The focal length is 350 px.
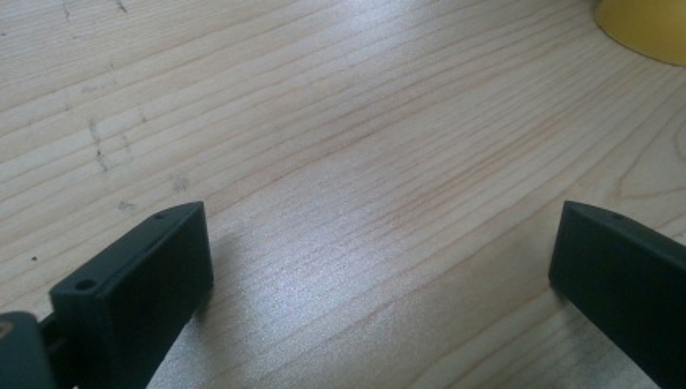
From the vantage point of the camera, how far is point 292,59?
0.440 feet

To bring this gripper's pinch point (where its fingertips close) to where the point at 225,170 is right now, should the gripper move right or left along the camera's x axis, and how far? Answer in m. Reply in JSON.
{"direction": "left", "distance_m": 0.048}

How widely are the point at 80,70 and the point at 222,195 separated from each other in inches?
3.20

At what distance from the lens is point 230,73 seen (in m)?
0.131

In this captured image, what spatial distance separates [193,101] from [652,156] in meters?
0.157

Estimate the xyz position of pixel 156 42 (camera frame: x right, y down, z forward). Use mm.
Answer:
(-74, -60, 138)

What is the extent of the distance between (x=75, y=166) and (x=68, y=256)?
0.031 meters

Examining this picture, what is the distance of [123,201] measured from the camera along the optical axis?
108 mm

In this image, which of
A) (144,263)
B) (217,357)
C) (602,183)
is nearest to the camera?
(144,263)

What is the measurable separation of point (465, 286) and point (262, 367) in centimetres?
5.8

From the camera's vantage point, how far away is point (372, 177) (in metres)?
0.111

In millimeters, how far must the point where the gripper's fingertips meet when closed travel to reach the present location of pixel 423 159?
25

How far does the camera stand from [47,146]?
11.7 centimetres

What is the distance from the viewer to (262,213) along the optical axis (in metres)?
0.106

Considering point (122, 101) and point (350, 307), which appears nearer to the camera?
point (350, 307)

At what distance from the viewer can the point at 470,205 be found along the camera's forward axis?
0.107 m

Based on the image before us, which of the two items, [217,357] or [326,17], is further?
[326,17]

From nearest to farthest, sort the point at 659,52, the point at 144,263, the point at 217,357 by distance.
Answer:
the point at 144,263
the point at 217,357
the point at 659,52

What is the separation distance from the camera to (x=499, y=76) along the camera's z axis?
12.9 centimetres

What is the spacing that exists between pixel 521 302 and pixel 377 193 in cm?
5.0

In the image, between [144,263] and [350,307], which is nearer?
[144,263]

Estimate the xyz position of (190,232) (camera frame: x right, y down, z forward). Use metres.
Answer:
(-0.034, 0.008, 0.077)

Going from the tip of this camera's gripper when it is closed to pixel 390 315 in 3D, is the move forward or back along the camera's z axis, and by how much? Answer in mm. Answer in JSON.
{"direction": "back", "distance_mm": 20}

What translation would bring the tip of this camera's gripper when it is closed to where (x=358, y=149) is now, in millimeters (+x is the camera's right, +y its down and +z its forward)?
(-5, -22, 2)

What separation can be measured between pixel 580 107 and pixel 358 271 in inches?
3.86

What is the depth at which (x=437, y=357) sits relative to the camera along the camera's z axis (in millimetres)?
89

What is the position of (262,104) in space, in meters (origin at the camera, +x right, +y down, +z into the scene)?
(-0.029, -0.032, 0.124)
